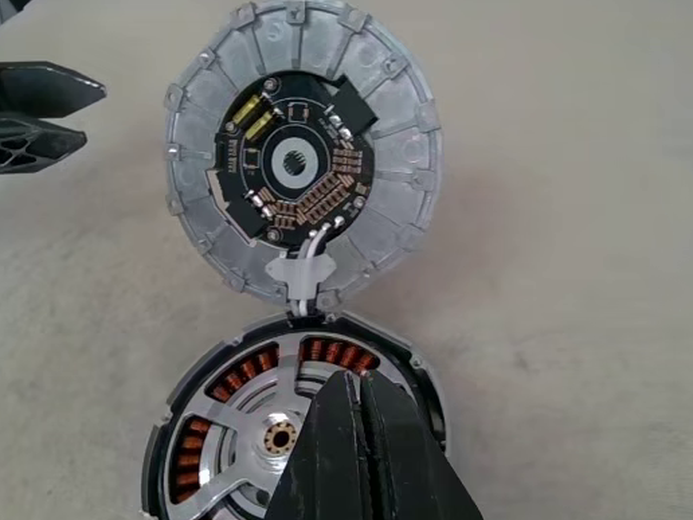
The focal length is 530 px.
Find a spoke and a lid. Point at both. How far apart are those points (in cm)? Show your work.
Spoke: pixel (222, 485), depth: about 13.4 cm
Lid: pixel (306, 136), depth: about 14.9 cm
Offset across the image: about 9.6 cm
Depth offset = 14.9 - 13.4 = 1.5 cm
Straight-line distance = sqrt(offset across the image^2 + depth offset^2) = sqrt(9.6^2 + 1.5^2) = 9.7 cm
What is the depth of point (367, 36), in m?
0.14
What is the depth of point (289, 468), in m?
0.07
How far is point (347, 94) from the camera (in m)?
0.14
